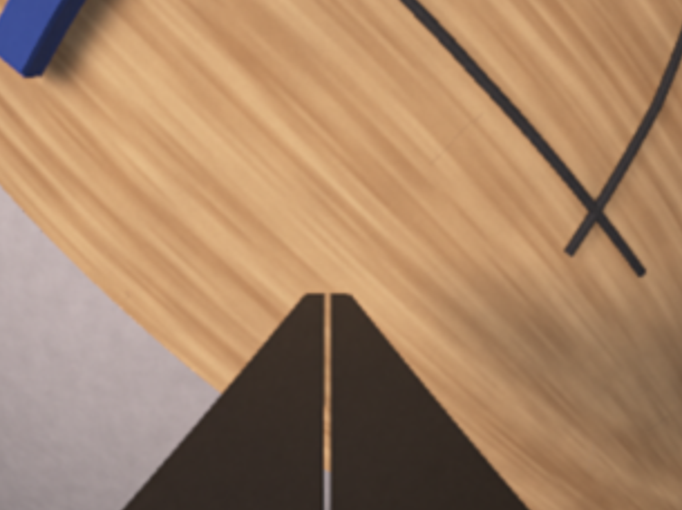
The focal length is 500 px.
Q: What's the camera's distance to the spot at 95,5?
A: 4.7 inches.
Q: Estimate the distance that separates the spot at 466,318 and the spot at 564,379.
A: 1.9 inches.
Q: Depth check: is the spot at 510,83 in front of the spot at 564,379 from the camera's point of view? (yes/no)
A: Yes.
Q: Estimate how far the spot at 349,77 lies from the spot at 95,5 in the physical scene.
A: 3.1 inches.
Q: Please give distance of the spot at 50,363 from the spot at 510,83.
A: 56.8 inches.
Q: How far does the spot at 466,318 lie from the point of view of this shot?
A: 6.1 inches.
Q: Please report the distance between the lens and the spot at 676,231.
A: 5.8 inches.
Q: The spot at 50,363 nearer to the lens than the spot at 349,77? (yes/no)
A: No.
